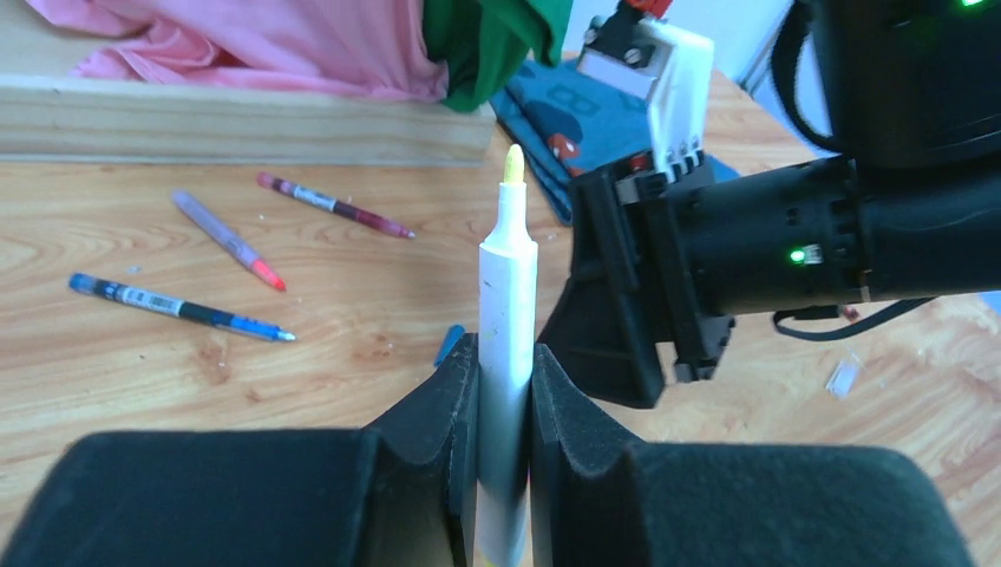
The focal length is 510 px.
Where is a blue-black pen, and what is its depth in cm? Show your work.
Pixel: (116, 292)
Edge pixels: (69, 280), (296, 338)
Apparent span = √((296 - 69)² + (338 - 280)²) = 234 px
Physical span ≈ 12.3 cm
Distance from the camera = focal length × physical span / apparent span = 510 × 12.3 / 234 = 26.8 cm
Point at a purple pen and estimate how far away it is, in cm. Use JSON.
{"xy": [200, 215], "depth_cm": 32.5}
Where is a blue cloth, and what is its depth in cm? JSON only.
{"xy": [575, 121], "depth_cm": 51.9}
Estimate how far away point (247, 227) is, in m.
0.340
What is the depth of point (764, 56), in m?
0.868
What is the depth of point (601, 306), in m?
0.219
